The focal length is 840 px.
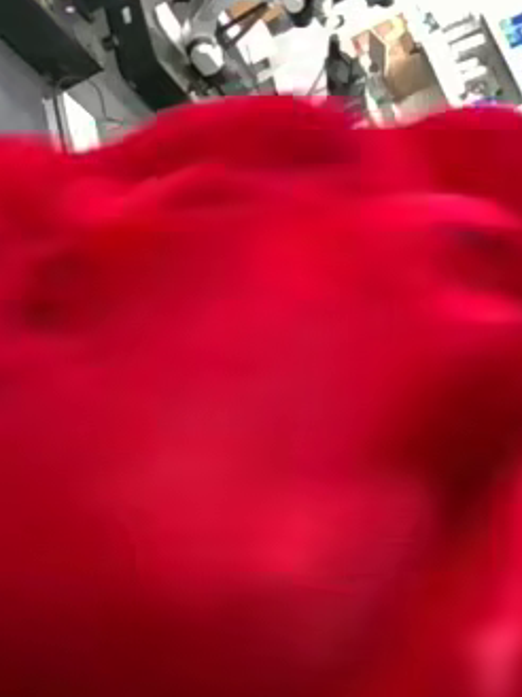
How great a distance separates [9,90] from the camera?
248.9cm

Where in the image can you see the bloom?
[194,534]

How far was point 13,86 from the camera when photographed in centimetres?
251.5

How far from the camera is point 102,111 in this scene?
309.6cm

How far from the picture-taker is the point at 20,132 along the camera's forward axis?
8.067ft

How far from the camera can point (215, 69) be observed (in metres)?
3.781

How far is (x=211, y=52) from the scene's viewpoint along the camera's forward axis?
12.135 feet
